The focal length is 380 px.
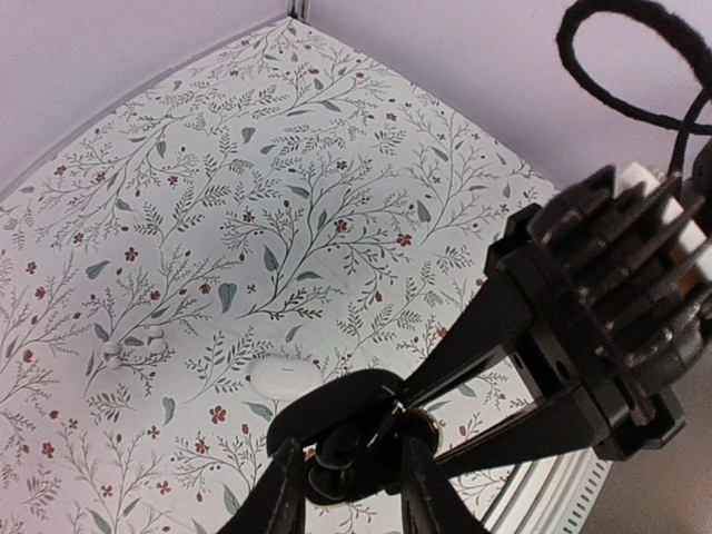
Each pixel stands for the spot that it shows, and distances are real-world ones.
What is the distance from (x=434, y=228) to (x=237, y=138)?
27.9cm

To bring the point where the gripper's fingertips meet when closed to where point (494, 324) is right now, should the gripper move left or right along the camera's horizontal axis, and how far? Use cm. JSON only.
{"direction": "right", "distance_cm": 4.7}

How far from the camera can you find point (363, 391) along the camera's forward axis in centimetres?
11.7

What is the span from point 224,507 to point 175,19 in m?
0.648

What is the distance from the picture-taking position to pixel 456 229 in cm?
46.0

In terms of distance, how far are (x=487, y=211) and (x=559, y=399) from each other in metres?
0.414

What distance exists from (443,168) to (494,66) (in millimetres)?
205

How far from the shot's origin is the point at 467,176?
0.503m

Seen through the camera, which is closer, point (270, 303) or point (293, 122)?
point (270, 303)

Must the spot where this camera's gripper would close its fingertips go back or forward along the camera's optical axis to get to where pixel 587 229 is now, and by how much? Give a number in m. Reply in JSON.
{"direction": "back", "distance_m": 0.048}

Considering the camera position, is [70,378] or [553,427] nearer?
[553,427]

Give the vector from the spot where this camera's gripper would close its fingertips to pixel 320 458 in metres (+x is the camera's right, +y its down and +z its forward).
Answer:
(-0.010, 0.010, 0.015)

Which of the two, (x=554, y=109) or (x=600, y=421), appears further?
(x=554, y=109)

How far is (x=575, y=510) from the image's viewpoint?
0.325 meters

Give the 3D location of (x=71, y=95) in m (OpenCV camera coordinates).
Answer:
(-0.399, -0.237, 0.401)

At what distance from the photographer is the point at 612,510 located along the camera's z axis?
1.072ft

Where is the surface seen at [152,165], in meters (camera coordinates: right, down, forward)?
(-0.255, -0.124, 0.429)

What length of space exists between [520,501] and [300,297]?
32.7 cm

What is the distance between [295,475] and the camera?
0.077 meters

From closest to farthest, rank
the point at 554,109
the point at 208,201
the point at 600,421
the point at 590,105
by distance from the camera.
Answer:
the point at 600,421 → the point at 208,201 → the point at 590,105 → the point at 554,109

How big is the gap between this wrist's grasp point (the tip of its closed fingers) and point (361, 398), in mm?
23

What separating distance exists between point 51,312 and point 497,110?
696 millimetres

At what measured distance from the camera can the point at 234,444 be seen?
1.034ft

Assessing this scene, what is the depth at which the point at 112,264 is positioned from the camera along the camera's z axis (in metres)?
0.366

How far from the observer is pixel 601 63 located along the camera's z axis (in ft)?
1.306

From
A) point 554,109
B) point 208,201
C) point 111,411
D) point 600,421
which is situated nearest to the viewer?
point 600,421

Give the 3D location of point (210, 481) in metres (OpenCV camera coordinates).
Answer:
(-0.131, 0.203, 0.295)
